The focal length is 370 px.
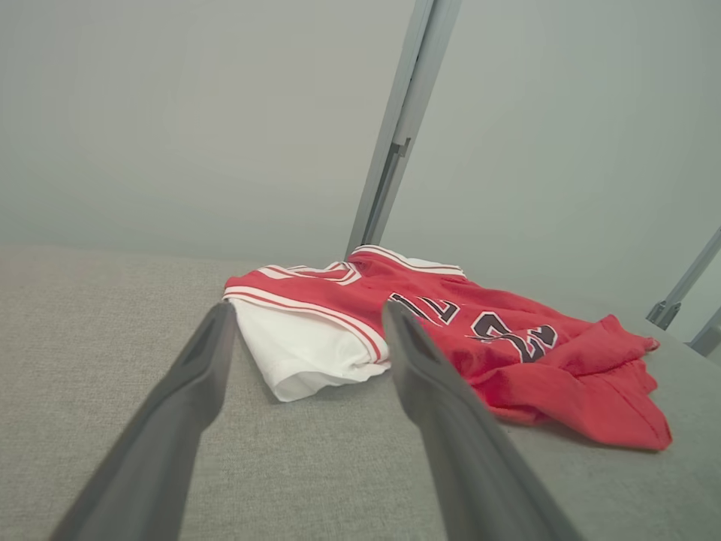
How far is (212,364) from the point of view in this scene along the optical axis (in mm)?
77

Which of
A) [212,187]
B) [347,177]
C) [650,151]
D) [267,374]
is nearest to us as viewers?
[267,374]

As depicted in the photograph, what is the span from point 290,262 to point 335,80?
0.33 meters

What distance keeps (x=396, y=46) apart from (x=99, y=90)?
452 millimetres

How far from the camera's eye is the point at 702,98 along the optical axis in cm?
84.3

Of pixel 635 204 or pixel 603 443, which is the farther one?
pixel 635 204

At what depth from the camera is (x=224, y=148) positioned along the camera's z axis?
0.58 meters

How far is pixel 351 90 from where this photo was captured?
61.2 centimetres

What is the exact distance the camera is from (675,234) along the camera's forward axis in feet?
3.39

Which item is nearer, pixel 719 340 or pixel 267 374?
pixel 267 374

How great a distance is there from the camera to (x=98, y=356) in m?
0.22

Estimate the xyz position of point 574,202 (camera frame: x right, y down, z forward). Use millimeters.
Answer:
(472, -150, 877)

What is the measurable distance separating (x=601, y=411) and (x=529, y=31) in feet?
2.11

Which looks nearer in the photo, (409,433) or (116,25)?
(409,433)

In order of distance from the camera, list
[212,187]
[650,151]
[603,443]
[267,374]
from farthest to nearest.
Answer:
[650,151] > [212,187] > [603,443] > [267,374]

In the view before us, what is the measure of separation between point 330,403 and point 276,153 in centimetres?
48.6

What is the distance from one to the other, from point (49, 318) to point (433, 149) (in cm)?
65.3

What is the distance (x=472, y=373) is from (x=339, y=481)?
12.7cm

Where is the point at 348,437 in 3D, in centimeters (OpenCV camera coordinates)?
(-0.7, 10.2, 22.1)

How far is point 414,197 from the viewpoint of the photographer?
0.75m

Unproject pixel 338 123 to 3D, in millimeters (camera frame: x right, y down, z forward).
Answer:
(-38, -246, 628)

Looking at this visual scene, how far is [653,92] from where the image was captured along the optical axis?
799 millimetres

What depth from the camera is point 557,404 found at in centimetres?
26.2
